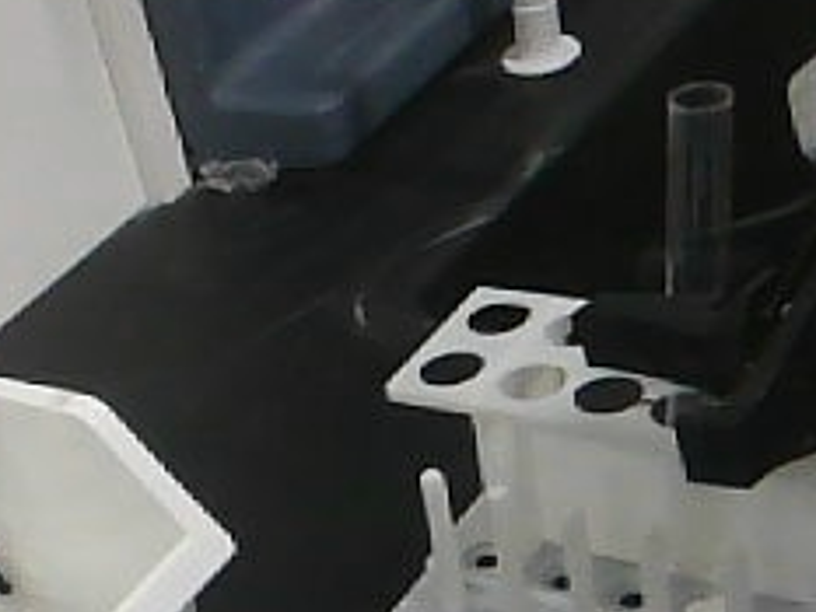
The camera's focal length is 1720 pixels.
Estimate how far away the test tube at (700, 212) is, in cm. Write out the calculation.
Actual size: about 6.2 cm
Opposite edges: (700, 82), (700, 295)
Size in pixels = 295 - 82 = 213 px
Distance = focal length * actual size / size in pixels = 1720 * 6.2 / 213 = 50.1 cm
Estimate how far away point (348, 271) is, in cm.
87.8
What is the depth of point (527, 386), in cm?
60.6
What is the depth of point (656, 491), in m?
0.575
